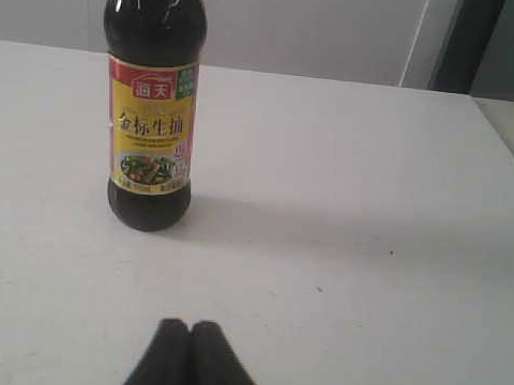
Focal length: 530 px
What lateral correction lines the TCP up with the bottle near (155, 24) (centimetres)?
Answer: Left by 1.6 cm.
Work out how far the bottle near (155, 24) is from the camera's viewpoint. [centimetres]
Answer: About 31.1 cm.
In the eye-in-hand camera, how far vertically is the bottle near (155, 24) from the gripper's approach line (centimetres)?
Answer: Up by 7.1 cm.
